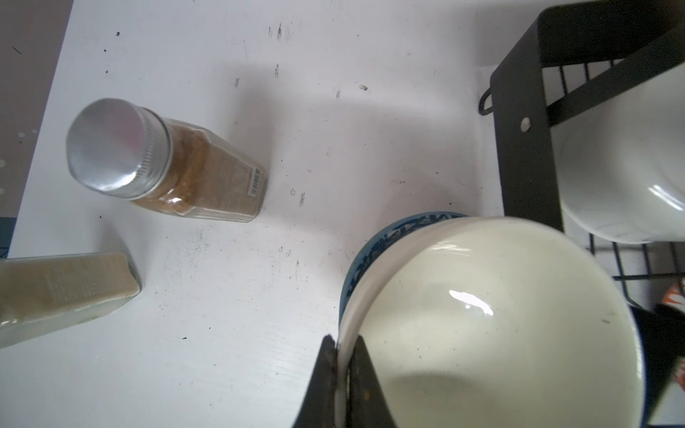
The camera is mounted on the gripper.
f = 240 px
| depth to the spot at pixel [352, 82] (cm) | 21.9 |
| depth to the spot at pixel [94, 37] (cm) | 25.1 |
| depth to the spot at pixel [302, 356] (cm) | 20.2 |
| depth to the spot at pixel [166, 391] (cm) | 21.0 |
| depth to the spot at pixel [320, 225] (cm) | 21.0 |
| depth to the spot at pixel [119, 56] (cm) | 24.6 |
